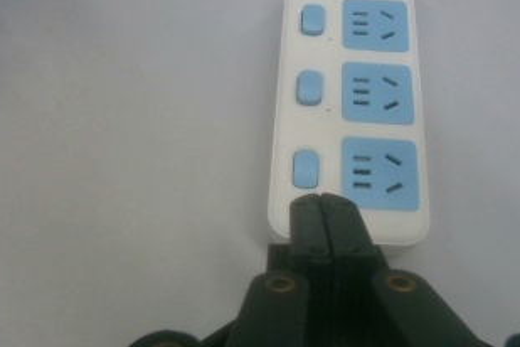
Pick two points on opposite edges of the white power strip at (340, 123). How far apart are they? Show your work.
Real size ≈ 7.0 cm
Edge pixels: (275, 123), (423, 123)
Size in pixels = 423 - 275 = 148 px
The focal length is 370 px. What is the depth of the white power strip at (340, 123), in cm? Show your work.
Depth = focal length * real size / size in pixels = 370 * 7.0 / 148 = 17.5 cm
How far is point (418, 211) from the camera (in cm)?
15.9
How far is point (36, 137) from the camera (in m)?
0.198
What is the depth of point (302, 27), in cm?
19.0
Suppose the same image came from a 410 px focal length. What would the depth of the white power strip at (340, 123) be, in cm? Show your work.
Depth = focal length * real size / size in pixels = 410 * 7.0 / 148 = 19.4 cm
